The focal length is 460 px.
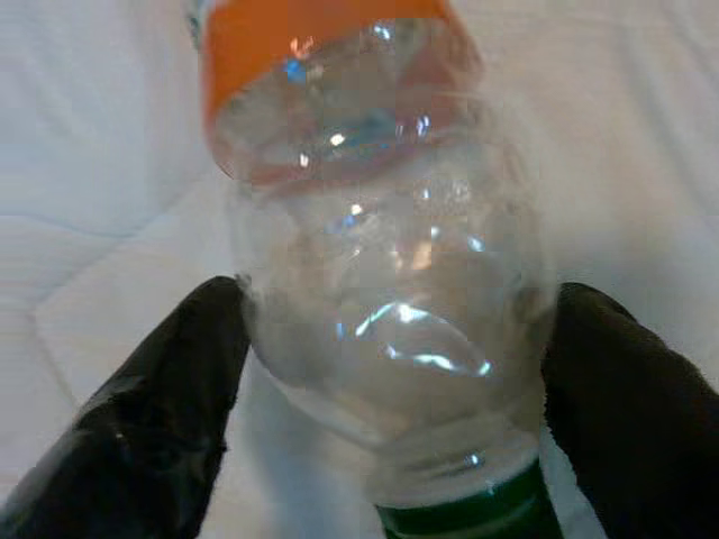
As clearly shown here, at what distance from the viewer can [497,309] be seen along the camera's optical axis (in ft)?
0.27

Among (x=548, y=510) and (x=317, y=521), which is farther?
(x=317, y=521)

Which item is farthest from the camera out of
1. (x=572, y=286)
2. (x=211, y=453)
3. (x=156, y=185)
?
(x=156, y=185)

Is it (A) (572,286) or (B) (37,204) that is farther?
(B) (37,204)

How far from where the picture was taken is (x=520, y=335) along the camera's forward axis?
0.08 metres

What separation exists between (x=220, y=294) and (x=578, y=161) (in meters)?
0.09

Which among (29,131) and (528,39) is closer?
(528,39)

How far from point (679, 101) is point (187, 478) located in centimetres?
12.7

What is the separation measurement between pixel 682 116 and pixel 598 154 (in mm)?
21

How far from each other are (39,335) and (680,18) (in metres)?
0.18

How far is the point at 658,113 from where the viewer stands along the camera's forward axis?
10.5 cm

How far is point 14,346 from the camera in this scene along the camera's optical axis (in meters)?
0.12

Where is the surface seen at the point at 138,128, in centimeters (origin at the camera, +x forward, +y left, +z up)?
(12.4, 6.1, 3.8)

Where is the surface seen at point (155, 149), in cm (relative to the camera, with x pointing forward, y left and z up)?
(12.1, 5.5, 3.1)

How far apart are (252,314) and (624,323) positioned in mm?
69

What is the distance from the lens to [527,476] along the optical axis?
8.0 centimetres

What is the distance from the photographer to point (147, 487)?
0.06 m

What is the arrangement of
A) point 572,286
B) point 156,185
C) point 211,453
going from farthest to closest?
point 156,185, point 572,286, point 211,453

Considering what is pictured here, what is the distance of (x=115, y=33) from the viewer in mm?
132

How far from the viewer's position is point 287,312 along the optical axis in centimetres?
8.9

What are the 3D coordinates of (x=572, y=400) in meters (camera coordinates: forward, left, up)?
(0.077, -0.036, -0.023)

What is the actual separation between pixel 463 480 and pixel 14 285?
4.86 inches

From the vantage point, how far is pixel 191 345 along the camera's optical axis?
7.4 centimetres
